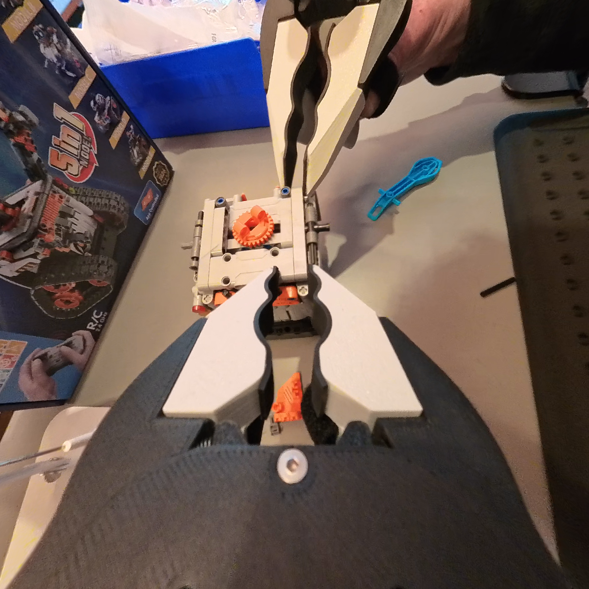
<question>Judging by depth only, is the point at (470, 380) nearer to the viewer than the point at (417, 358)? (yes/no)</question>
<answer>no</answer>
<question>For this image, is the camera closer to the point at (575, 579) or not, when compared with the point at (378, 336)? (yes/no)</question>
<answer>no</answer>
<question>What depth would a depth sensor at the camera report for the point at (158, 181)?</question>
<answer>approx. 332 mm</answer>
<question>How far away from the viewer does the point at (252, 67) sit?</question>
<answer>approx. 277 mm</answer>
